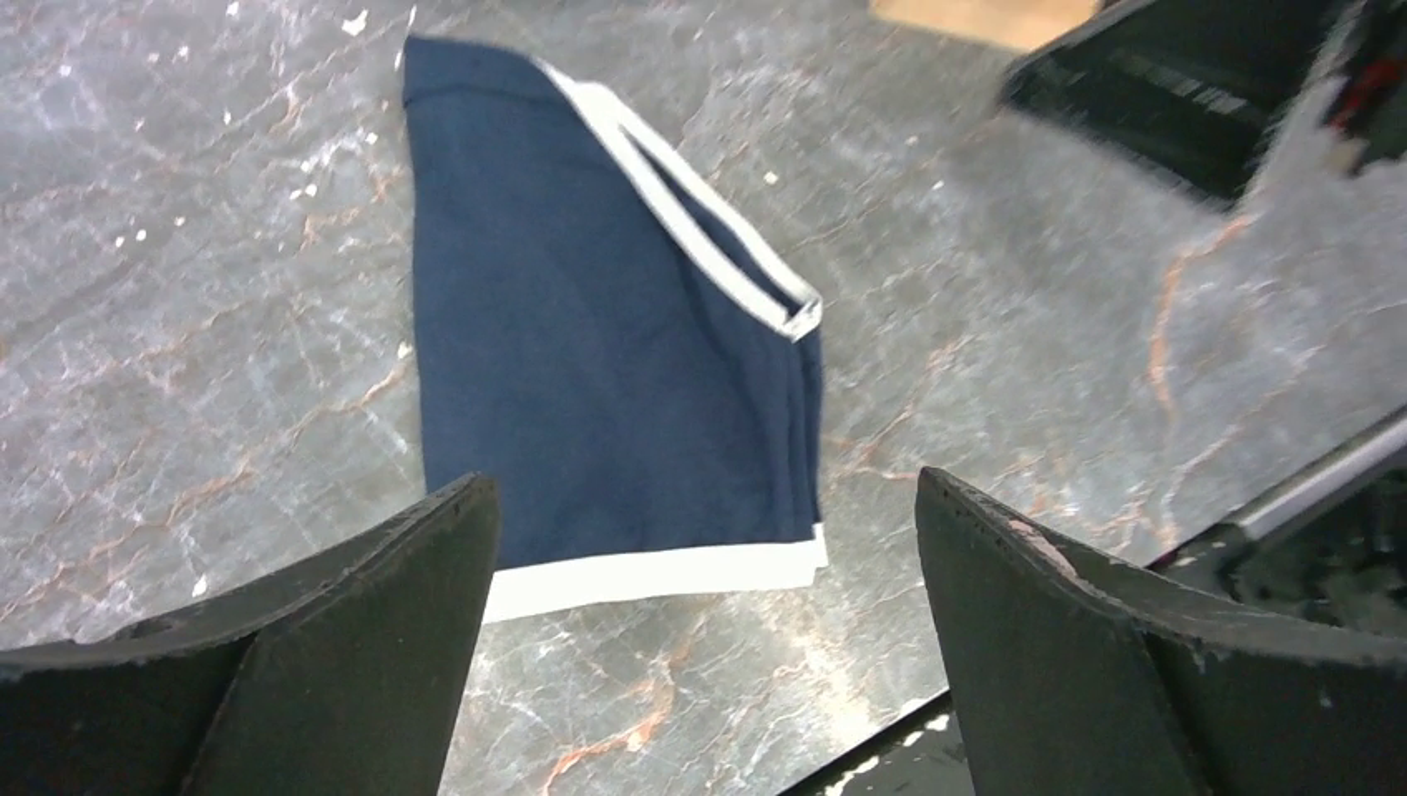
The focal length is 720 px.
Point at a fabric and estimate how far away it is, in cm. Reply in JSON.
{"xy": [618, 315], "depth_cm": 28.1}
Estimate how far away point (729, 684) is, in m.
0.272
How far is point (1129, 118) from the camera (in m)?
0.201
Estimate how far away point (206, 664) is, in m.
0.063
